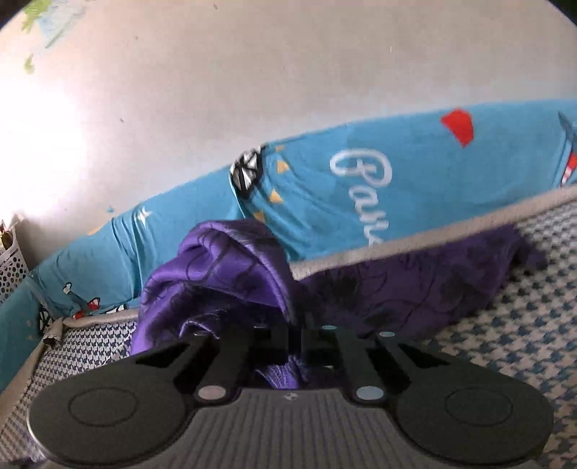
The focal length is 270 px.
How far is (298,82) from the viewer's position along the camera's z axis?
38.5 centimetres

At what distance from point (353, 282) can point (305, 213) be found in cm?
11.9

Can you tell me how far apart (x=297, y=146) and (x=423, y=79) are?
0.269 meters

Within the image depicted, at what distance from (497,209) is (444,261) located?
15.8 cm

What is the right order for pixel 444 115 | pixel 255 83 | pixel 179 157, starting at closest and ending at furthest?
pixel 444 115 → pixel 255 83 → pixel 179 157

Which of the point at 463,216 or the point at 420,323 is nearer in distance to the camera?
the point at 420,323

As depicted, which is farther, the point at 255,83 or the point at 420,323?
the point at 255,83

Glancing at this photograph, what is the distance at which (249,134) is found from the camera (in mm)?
432

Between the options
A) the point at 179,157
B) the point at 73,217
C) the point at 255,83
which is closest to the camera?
the point at 255,83

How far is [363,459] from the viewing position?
3.6 cm

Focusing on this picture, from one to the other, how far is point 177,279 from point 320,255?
26.9 cm

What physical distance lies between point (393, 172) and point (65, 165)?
69.2cm

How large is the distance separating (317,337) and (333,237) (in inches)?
11.35

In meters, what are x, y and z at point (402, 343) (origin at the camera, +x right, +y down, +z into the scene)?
(0.036, 0.031, 0.079)

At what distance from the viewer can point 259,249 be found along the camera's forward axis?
118 millimetres

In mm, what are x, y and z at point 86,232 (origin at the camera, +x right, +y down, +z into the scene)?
(-513, -43, 538)

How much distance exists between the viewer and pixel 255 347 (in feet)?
0.290

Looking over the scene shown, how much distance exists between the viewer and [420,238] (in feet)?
1.126

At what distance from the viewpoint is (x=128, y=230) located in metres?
0.428

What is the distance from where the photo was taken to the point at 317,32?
0.338 m

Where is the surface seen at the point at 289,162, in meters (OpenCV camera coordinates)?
(-0.002, -0.122, 0.362)

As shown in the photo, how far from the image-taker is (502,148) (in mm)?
297

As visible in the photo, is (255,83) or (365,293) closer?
(365,293)
